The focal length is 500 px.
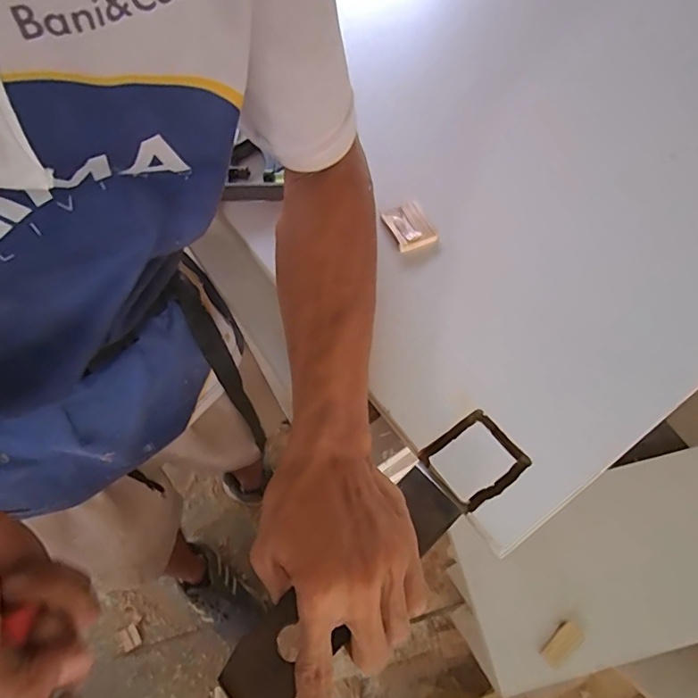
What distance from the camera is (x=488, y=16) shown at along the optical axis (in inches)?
41.02

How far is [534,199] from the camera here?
1096 millimetres

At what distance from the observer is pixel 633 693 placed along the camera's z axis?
26.54 inches

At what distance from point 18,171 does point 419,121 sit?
4.025 ft

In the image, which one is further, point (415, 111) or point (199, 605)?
point (415, 111)

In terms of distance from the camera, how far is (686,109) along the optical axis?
2.405 feet

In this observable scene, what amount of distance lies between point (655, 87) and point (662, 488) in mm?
592

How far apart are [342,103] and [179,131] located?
122mm

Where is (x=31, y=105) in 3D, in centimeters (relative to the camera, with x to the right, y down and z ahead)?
(-14.6, -11.2, 23.1)

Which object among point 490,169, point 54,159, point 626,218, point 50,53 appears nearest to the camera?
point 50,53

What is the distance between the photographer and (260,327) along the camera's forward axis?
462 mm

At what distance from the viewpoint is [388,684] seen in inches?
32.05

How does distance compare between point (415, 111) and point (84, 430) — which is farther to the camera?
point (415, 111)

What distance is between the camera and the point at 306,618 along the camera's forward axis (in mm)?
274

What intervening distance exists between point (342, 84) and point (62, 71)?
0.604 ft

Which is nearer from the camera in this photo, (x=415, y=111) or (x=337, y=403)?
(x=337, y=403)

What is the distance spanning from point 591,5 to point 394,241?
0.702 meters

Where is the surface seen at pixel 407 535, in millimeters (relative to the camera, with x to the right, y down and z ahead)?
(36, 114, 306)

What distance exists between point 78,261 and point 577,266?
95.5 cm

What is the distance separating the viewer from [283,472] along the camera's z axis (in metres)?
0.314

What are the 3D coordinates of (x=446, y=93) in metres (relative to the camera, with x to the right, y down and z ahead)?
(0.237, -0.621, 1.214)

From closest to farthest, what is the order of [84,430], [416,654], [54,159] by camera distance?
1. [54,159]
2. [84,430]
3. [416,654]

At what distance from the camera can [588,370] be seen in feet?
3.311
